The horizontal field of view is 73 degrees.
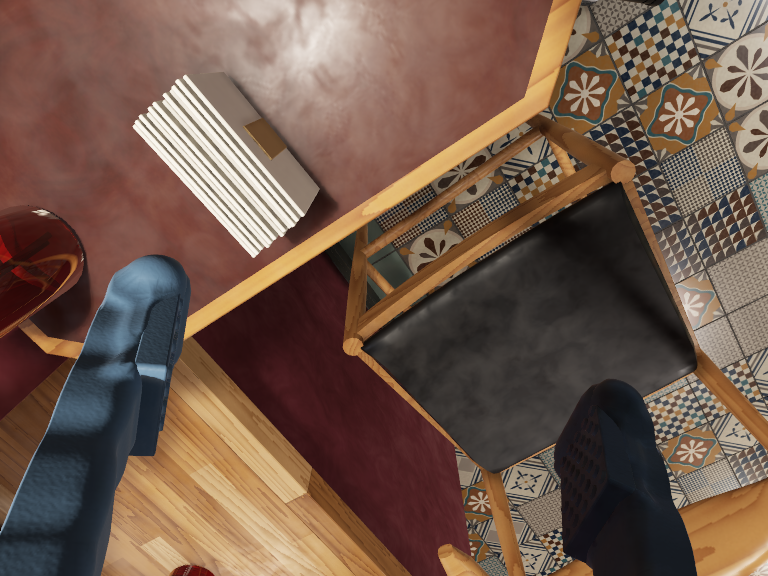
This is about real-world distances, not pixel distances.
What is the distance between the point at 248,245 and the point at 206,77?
0.121m

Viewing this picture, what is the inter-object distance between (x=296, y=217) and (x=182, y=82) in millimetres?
112

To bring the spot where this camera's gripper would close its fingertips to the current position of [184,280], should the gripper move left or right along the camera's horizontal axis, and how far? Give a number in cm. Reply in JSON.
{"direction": "left", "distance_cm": 4.6}

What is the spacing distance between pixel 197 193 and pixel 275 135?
0.302 feet

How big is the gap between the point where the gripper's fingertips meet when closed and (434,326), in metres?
0.735

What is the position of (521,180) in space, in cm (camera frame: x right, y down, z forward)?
(41.6, -32.5, 155.4)

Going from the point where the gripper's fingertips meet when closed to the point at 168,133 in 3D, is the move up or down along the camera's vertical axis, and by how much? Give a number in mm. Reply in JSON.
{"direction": "up", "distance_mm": 124}

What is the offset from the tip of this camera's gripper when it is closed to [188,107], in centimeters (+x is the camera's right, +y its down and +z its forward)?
(-12.8, -13.8, 20.1)

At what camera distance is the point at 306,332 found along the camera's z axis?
3.772 ft

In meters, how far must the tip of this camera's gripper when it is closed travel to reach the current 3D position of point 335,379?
1.042

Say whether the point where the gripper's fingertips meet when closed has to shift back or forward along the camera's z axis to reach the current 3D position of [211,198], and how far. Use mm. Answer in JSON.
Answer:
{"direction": "forward", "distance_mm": 228}

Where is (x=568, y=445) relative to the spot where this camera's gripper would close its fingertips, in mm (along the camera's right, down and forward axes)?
(47, 20, -2)

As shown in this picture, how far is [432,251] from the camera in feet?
5.417

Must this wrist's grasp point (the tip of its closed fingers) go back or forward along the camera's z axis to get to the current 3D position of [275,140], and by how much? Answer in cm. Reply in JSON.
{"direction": "forward", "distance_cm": 27.6}

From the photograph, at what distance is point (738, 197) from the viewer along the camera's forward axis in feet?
5.126

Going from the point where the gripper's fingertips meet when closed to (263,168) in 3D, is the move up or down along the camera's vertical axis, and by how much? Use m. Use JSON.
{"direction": "up", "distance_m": 0.103}

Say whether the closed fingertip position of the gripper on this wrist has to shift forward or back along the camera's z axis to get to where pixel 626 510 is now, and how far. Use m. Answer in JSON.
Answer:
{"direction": "back", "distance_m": 0.036}

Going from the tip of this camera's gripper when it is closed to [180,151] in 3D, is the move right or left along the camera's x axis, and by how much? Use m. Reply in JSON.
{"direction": "left", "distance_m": 0.138}

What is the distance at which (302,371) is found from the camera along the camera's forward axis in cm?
103.7

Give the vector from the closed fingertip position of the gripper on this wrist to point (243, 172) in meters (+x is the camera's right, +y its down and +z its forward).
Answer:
(-0.098, -0.100, 0.223)
